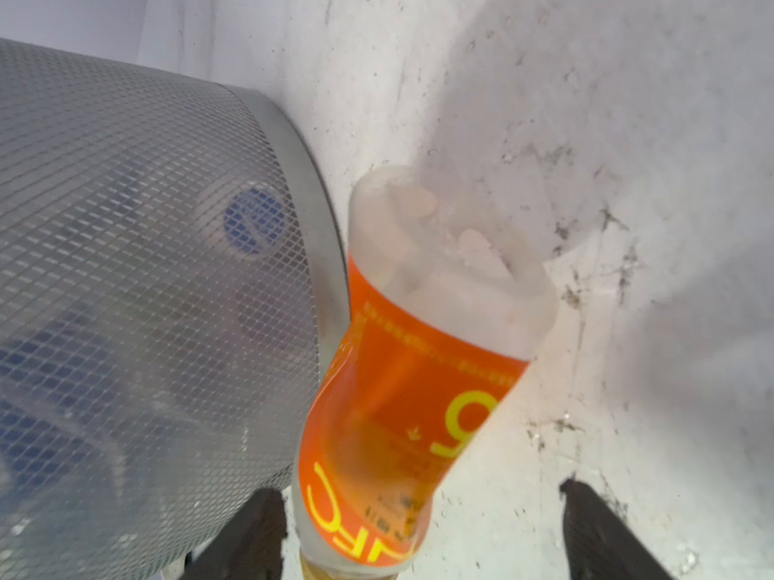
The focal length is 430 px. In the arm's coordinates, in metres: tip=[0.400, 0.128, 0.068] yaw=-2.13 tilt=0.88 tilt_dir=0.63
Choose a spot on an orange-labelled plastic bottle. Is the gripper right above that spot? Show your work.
Orange-labelled plastic bottle: pixel (409, 379)
Going straight down, the gripper lands at: (412, 506)
Offset right in the picture: about 0.003 m
Offset up in the picture: about 0.030 m
Picture right, in the arm's axes = (cos(yaw), sin(yaw)) = (cos(-2.13), sin(-2.13)) = (-0.531, -0.848)
Picture up, in the arm's axes = (-sin(yaw), cos(yaw)) = (0.848, -0.531)
Move = offset right * picture right + offset up * picture up = 0.003 * (-0.531, -0.848) + 0.030 * (0.848, -0.531) = (0.024, -0.018) m
Goal = tip + move = (0.400, 0.128) + (0.024, -0.018) = (0.424, 0.110) m
Length of the move = sqrt(0.024^2 + (-0.018)^2) = 0.030 m
Lined up (within 0.02 m)? 0.030 >= 0.02, so no
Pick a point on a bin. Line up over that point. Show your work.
Bin: pixel (40, 286)
Going straight down, the gripper lands at: (412, 506)
Offset right in the picture: about -0.091 m
Offset up in the picture: about 0.040 m
Picture right, in the arm's axes = (cos(yaw), sin(yaw)) = (cos(-2.13), sin(-2.13)) = (-0.531, -0.848)
Picture up, in the arm's axes = (-sin(yaw), cos(yaw)) = (0.848, -0.531)
Move = offset right * picture right + offset up * picture up = -0.091 * (-0.531, -0.848) + 0.040 * (0.848, -0.531) = (0.082, 0.056) m
Goal = tip + move = (0.400, 0.128) + (0.082, 0.056) = (0.482, 0.184) m
Length of the move = sqrt(0.082^2 + 0.056^2) = 0.099 m
Lined up to begin with (within 0.02 m)? 0.099 >= 0.02, so no
